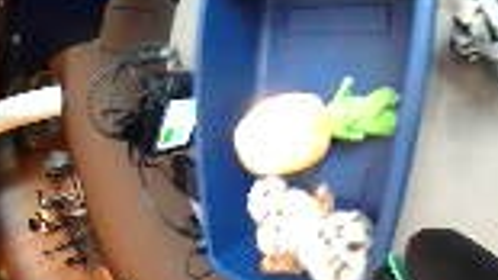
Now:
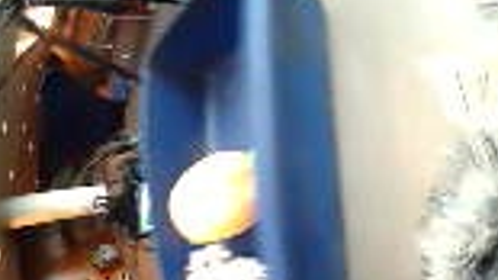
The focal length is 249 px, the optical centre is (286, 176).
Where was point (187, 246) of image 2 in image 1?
[249, 175]
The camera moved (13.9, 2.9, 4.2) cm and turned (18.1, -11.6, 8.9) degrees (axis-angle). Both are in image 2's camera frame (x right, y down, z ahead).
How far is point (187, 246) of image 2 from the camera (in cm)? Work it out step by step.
Same point in image 1: (249, 175)
Lens distortion: too large to triangulate
Depth ≈ 28.9 cm
